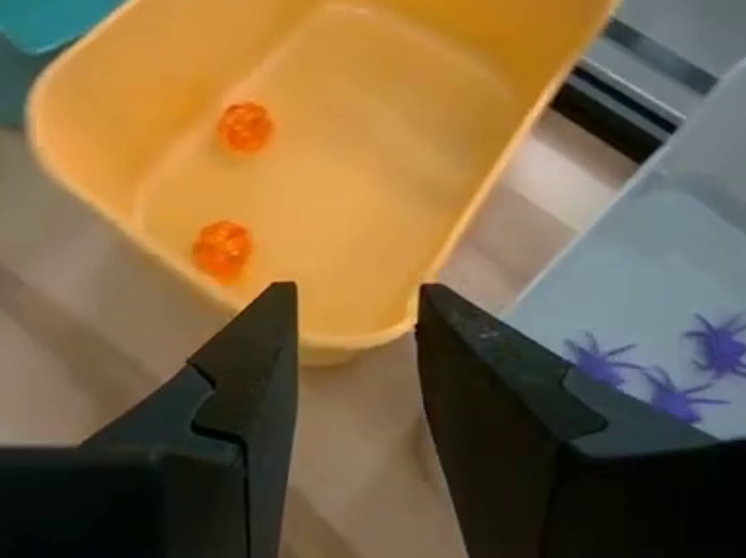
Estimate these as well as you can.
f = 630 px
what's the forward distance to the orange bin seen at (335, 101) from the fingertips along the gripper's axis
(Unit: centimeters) Roughly 20.2 centimeters.
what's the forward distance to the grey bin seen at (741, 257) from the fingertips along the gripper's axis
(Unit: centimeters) Roughly 15.0 centimeters.
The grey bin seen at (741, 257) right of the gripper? Yes.
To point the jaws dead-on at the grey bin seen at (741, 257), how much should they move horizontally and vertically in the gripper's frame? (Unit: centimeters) Right 17.6 centimeters, down 5.7 centimeters.
